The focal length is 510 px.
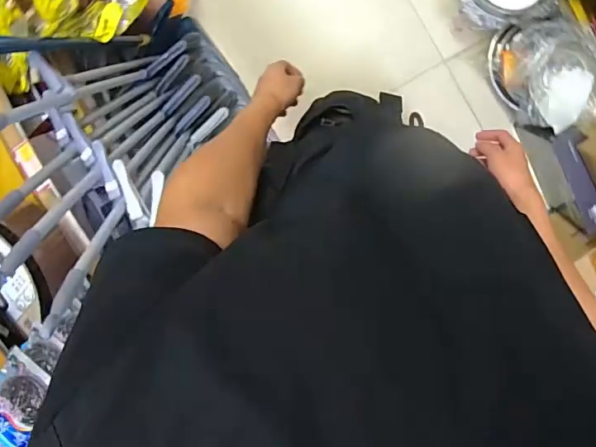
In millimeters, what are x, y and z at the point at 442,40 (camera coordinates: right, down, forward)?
(388, -519, 1325)

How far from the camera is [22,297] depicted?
625 mm

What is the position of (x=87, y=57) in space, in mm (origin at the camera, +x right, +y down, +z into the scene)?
(-570, -410, 1193)

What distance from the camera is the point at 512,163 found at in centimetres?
60.6

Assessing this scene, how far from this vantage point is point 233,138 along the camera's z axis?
1.651 ft

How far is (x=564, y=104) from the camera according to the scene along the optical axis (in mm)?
1132

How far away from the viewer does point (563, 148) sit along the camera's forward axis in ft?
3.649

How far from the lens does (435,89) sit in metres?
1.336

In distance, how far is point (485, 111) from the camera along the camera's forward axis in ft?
4.370

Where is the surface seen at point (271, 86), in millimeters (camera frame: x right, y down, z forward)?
(-38, -170, 624)

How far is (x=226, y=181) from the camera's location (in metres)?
0.454

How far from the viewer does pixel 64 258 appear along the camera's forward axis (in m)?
0.748
